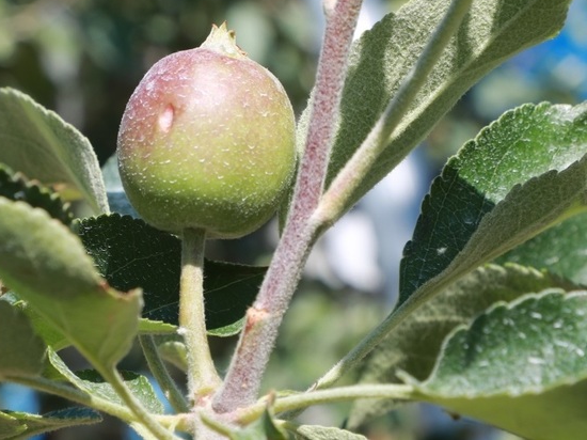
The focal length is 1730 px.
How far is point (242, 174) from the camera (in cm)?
24.4
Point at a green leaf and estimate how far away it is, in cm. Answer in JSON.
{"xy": [31, 267], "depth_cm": 20.9}
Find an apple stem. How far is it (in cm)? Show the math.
Position in the image: (194, 318)
Edges: (188, 229), (201, 402)
Apparent span = √((201 − 188)² + (402 − 229)²) = 173 px
Physical span ≈ 2.4 cm
Distance from the camera = focal length × physical span / apparent span = 1730 × 2.4 / 173 = 24.0 cm
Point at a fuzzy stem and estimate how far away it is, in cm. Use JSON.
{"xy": [396, 106], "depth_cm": 23.7}
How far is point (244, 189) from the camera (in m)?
0.245
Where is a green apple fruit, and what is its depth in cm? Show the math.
Position in the image: (207, 142)
Edges: (196, 228), (224, 25)
Apparent span = √((224 − 196)² + (228 − 25)²) = 205 px
Physical span ≈ 2.9 cm
Distance from the camera = focal length × physical span / apparent span = 1730 × 2.9 / 205 = 24.5 cm
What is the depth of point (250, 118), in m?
0.245
